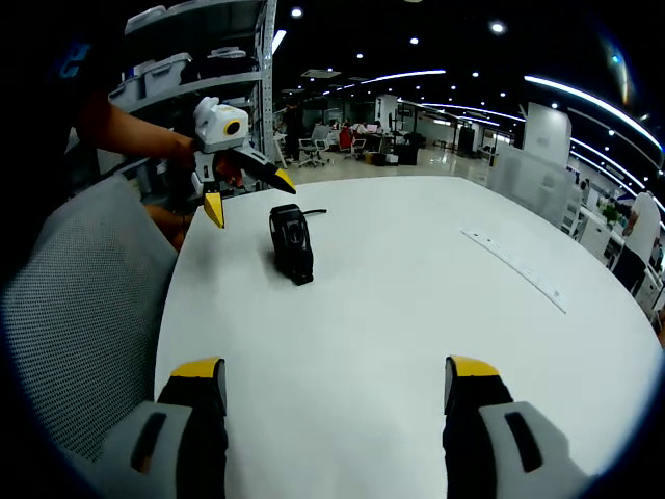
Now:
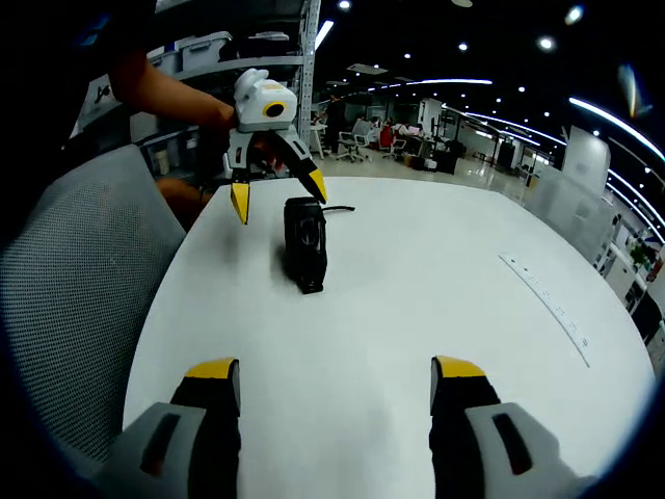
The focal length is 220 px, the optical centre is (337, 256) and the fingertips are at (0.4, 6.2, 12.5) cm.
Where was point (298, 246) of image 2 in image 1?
[287, 246]
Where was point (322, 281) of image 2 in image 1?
[311, 273]
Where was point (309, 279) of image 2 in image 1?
[301, 271]
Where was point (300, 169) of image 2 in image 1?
[266, 174]
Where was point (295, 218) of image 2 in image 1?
[282, 223]
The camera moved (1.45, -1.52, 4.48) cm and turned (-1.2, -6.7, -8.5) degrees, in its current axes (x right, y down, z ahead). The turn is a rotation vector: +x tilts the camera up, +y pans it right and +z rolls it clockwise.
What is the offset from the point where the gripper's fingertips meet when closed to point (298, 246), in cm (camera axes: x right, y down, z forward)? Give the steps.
In image 1: (287, 246)
Lens distortion: too large to triangulate
Estimated depth ≈ 23.4 cm
Right of the camera = (x - centre x) · depth / focal length = (298 - 337) · 23.4 / 220 = -4.1 cm
Down from the camera = (y - centre y) · depth / focal length = (246 - 256) · 23.4 / 220 = -1.1 cm
From the fingertips = (right, down, depth) - fingertips = (-4.1, -1.1, 23.4) - (0.4, 6.2, 12.5) = (-4.5, -7.3, 10.9) cm
Between the fingers? no
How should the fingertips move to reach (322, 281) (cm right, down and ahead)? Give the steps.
In image 1: (311, 273)
Lens distortion: small
With the camera's turn undone = (311, 273) rotated by (1.2, 6.7, 8.5) degrees = (335, 266)
Shift in y = 266 - 281 = -15 px
Pixels from centre = 266 - 256 = 10 px
Depth = (focal length · move down - pixels from centre · move ahead) / shift = (220 · (-1.52) - 10 · 4.48) / (-15) = (-334.4 - 44.8) / (-15) = -379.2 / (-15) = 25.3 cm
Right of the camera = (x - centre x) · depth / focal length = (322 - 337) · 25.3 / 220 = -1.7 cm
Down from the camera = (y - centre y) · depth / focal length = (281 - 256) · 25.3 / 220 = 2.9 cm
From the fingertips = (right, down, depth) - fingertips = (-1.7, 2.9, 25.3) - (0.4, 6.2, 12.5) = (-2.1, -3.3, 12.8) cm
Between the fingers? no
